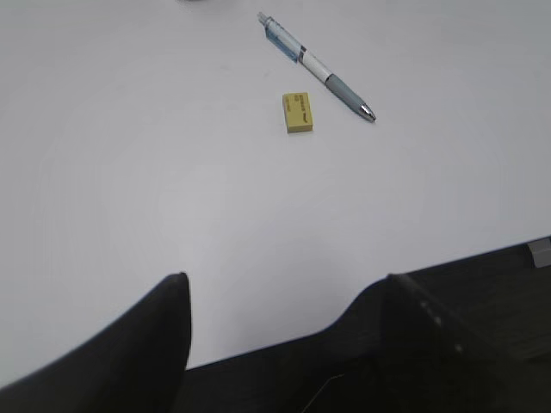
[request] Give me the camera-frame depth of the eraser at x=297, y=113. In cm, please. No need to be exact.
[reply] 35 cm
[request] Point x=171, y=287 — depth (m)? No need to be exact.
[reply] 0.11 m
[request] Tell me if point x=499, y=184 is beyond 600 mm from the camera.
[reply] no
